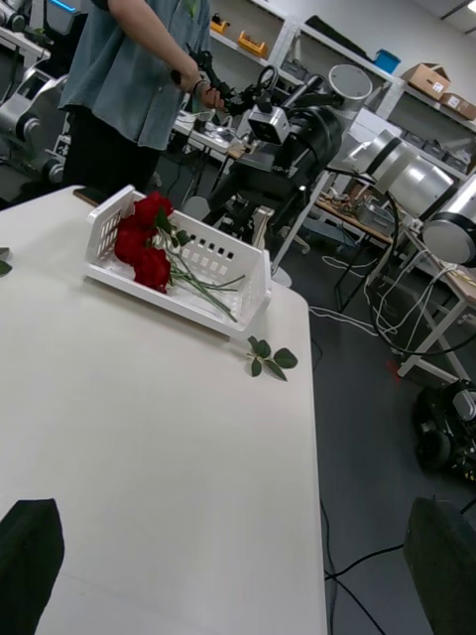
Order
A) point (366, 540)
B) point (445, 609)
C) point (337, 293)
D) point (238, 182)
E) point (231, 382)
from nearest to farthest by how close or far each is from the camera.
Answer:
point (445, 609), point (238, 182), point (231, 382), point (366, 540), point (337, 293)

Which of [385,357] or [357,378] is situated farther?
[385,357]

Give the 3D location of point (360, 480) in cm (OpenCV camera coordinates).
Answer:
(56.6, 74.2, 175.7)

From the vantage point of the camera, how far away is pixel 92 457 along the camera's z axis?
45.8cm

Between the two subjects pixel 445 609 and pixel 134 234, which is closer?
pixel 445 609

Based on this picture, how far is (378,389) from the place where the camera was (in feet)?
8.150

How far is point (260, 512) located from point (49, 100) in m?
2.147

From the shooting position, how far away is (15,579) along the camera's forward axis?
7.9cm

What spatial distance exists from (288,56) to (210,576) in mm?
5520

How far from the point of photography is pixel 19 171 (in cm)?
229.6

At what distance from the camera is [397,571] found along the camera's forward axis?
1480 mm

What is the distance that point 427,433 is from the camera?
2085 mm

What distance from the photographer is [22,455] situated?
424 mm

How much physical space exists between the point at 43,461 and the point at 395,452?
1.994 m

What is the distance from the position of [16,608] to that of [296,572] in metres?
0.462

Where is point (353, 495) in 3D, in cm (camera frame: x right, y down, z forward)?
(50.8, 77.0, 166.9)

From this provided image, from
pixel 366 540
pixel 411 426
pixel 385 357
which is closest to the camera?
pixel 366 540

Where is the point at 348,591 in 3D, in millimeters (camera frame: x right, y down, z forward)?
(389, 949, 1329)

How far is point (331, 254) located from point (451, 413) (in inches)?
97.44

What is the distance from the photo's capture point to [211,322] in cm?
75.1

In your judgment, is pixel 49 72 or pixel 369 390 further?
pixel 369 390

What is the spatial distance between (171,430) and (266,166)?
381 millimetres

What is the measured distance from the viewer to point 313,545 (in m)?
0.496
